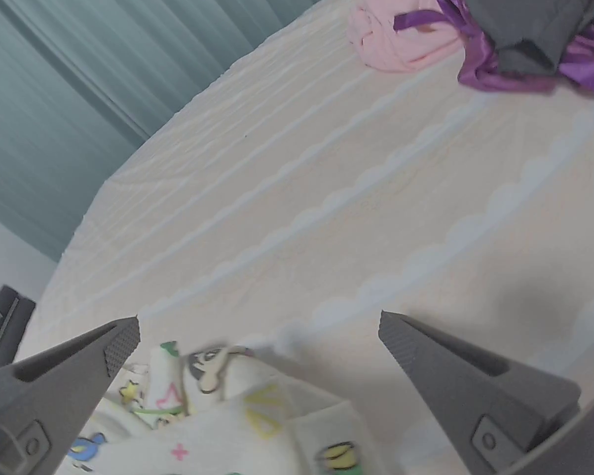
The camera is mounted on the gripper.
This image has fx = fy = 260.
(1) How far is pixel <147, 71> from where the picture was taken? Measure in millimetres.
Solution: Pixel <147, 71> lies at roughly 1010mm from the camera.
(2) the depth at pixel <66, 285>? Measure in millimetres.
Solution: The camera is separated from pixel <66, 285> by 484mm.
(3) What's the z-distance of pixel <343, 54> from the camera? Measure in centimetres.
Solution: Pixel <343, 54> lies at roughly 34.4cm from the camera.
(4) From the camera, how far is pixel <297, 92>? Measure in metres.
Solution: The estimated depth of pixel <297, 92> from the camera is 0.347m.
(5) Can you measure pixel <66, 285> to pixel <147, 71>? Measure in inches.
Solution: Pixel <147, 71> lies at a distance from pixel <66, 285> of about 45.3in.
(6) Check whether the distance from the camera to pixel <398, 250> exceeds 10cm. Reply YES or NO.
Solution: YES
